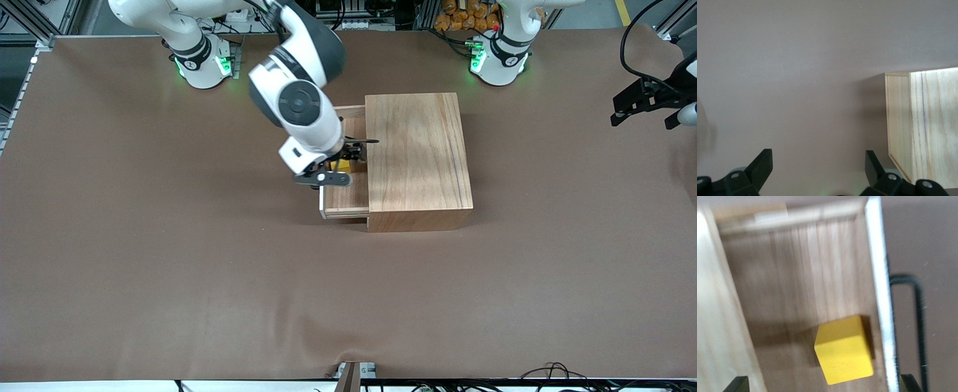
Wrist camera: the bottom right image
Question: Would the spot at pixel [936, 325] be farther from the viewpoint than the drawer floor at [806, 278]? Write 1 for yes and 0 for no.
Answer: 1

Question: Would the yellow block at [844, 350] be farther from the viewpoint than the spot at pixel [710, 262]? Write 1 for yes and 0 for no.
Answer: 1

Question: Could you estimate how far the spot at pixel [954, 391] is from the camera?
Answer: That's 45.1 cm.

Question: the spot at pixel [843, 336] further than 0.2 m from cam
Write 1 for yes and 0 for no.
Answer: 1

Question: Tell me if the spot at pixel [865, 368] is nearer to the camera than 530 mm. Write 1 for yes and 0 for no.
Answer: 1

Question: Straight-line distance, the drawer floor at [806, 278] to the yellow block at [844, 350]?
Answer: 9.0 cm

